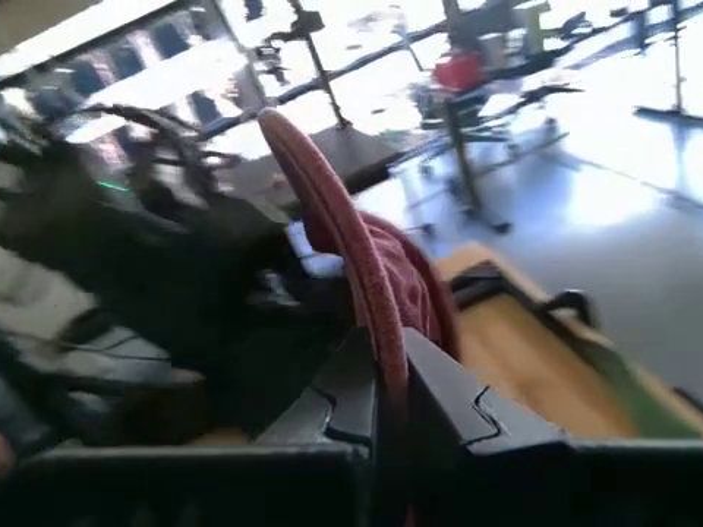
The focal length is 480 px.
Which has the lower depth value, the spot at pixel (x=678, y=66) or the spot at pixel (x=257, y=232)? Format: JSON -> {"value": "spot at pixel (x=257, y=232)"}
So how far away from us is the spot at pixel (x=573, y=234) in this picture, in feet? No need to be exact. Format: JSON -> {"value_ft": 8}
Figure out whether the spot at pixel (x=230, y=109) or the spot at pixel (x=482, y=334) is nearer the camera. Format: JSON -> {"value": "spot at pixel (x=482, y=334)"}
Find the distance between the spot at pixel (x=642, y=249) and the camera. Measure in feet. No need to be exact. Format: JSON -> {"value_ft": 7}
